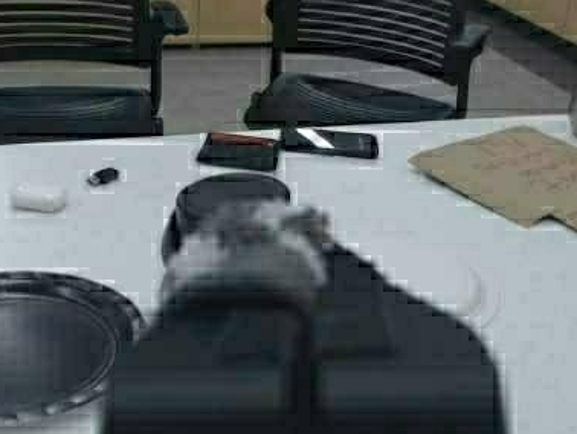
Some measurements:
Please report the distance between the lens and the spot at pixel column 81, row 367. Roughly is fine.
80 cm

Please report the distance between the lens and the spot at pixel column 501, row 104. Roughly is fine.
375 cm

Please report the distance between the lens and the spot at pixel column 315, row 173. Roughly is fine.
117 cm

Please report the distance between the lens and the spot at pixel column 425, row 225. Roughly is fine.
107 cm

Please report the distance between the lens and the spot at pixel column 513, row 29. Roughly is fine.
479 cm

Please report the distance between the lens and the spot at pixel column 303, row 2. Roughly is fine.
220 cm

